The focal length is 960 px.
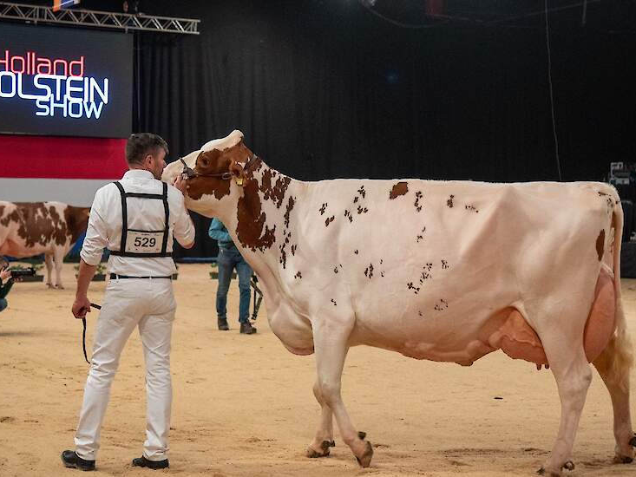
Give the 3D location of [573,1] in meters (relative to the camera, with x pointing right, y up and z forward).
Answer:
(6.56, 6.11, 24.89)

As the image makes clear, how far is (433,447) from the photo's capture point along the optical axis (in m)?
5.76

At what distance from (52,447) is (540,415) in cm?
333

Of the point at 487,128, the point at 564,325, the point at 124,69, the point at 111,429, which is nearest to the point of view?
the point at 564,325

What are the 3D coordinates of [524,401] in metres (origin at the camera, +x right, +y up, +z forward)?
(1.56, -1.23, 7.31)

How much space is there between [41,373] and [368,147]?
18.8 metres

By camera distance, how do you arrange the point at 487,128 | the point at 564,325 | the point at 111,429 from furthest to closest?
the point at 487,128 → the point at 111,429 → the point at 564,325

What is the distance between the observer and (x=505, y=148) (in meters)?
27.7

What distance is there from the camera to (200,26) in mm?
23910

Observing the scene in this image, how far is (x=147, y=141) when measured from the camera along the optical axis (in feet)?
17.4

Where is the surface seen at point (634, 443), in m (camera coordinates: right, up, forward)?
(1.77, -1.15, 5.41)

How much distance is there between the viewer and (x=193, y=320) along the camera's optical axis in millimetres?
12289

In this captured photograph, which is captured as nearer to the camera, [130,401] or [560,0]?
[130,401]

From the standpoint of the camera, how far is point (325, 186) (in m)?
5.70

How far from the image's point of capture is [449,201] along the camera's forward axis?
5348mm

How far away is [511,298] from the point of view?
5161mm

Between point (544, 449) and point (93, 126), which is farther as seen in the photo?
point (93, 126)

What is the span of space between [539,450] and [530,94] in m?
23.2

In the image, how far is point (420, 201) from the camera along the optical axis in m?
5.40

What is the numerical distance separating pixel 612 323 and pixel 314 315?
5.32 ft

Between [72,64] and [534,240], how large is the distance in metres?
18.1

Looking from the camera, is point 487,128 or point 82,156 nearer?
point 82,156

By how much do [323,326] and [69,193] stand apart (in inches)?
734
